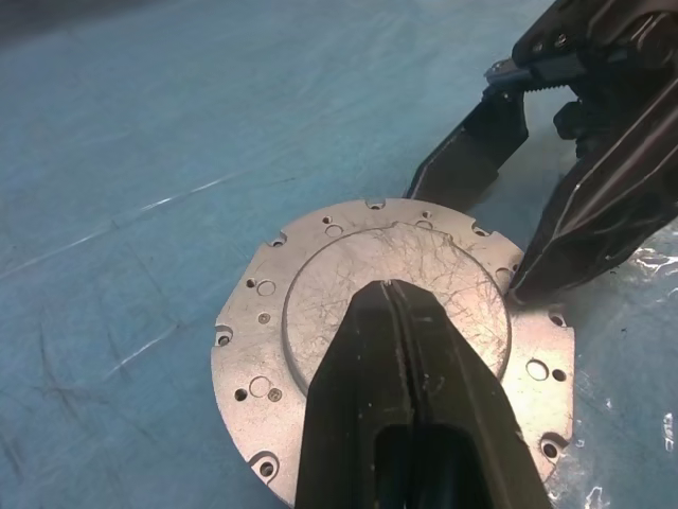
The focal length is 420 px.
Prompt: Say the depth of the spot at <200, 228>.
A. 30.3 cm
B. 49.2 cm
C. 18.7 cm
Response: C

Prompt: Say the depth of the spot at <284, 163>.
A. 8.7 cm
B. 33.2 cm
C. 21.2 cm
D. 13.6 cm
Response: C

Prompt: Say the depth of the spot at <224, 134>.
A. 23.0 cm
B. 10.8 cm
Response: A

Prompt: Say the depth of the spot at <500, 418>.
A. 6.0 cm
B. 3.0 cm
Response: A

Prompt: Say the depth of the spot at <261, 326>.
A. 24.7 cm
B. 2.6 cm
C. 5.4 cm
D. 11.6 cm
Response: D

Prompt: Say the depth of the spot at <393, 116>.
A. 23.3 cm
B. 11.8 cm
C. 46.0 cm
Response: A

